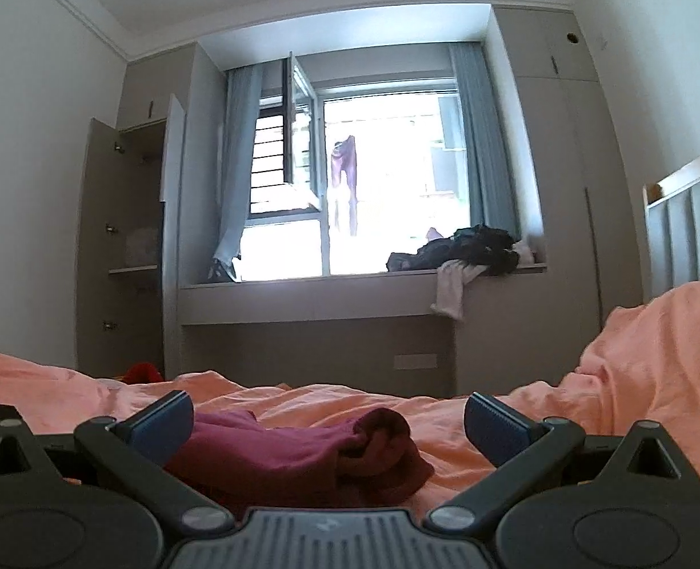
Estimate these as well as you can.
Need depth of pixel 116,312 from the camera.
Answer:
2.33 meters
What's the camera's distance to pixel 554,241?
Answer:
1.90 meters
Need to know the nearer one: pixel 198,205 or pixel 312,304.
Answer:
pixel 312,304
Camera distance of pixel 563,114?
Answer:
1.97 meters
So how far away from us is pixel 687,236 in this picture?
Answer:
1.09 meters
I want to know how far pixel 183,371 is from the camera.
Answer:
2.08 meters
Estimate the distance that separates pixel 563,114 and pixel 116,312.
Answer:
2.82 meters
